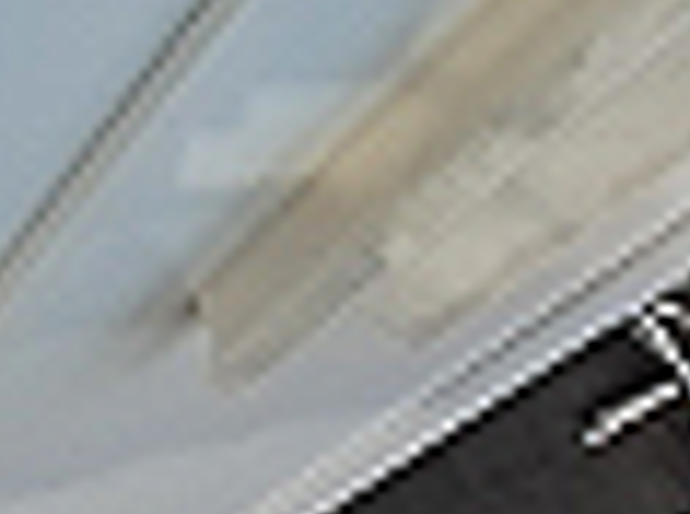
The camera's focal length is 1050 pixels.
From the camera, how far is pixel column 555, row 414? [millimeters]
2052 millimeters
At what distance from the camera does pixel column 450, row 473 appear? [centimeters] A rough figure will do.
176 centimeters
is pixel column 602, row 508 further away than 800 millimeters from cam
yes
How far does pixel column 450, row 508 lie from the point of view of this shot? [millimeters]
1712 millimeters
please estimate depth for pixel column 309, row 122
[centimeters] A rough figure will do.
23 centimeters
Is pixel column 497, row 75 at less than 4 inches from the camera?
no
